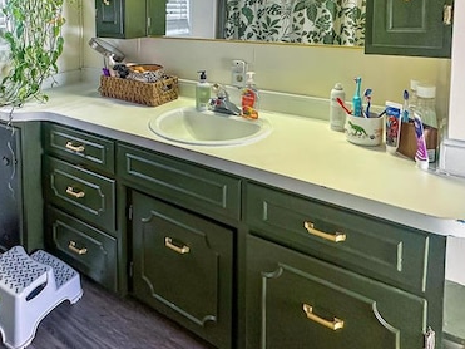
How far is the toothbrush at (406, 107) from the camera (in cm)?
157.3
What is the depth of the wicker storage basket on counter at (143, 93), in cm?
238.3
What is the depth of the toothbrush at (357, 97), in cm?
170.1
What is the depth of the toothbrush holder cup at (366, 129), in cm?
167.4
